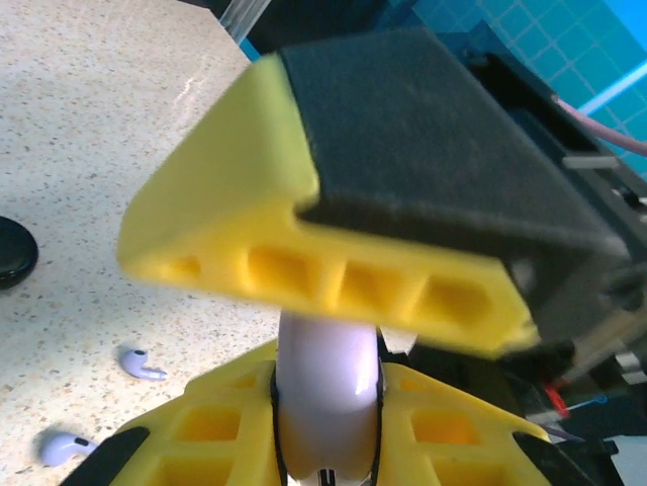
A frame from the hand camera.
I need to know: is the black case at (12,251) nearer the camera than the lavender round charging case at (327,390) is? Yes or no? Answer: no
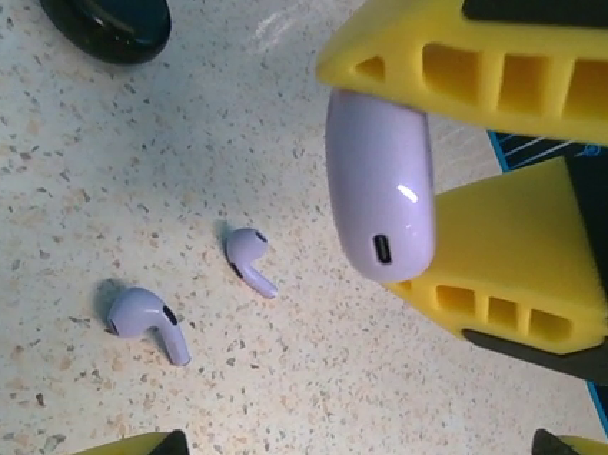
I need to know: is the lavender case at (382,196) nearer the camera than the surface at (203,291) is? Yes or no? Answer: yes
